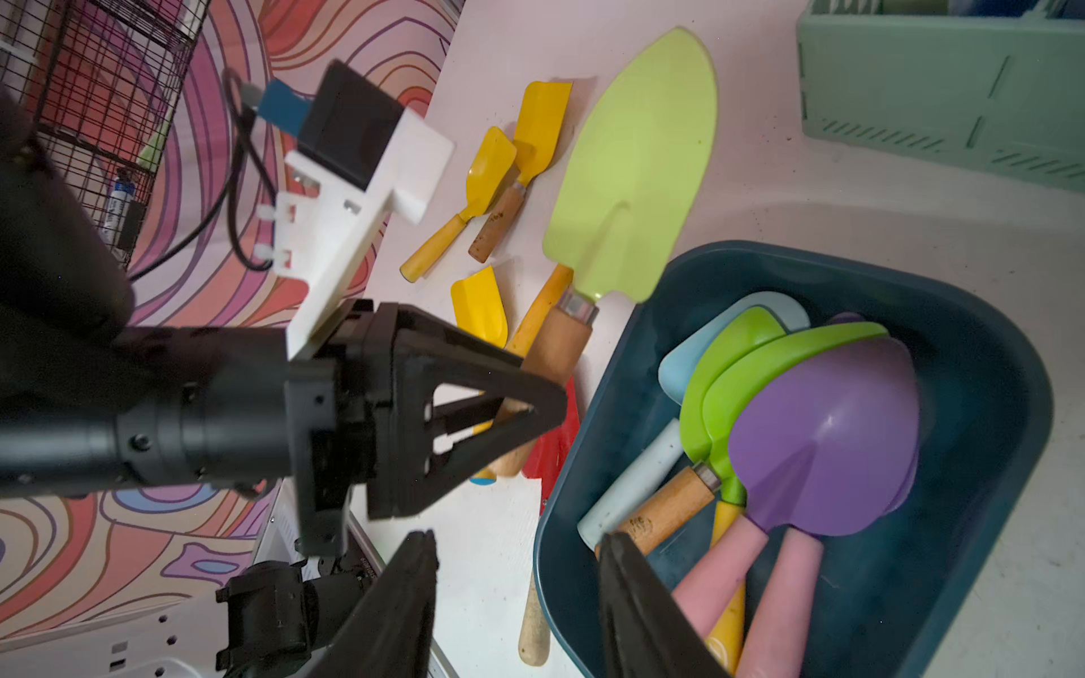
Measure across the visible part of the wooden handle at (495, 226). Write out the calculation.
Physical span ≈ 9.1 cm
Opposite edges: (476, 259), (521, 184)
Span in pixels = sqrt((521 - 476)^2 + (259 - 184)^2) = 87 px
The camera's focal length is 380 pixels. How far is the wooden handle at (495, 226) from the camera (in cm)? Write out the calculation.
Distance from the camera = focal length * physical span / span in pixels = 380 * 9.1 / 87 = 39.7 cm
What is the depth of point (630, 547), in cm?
8.3
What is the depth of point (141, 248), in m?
0.463
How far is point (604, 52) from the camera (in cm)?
39.7
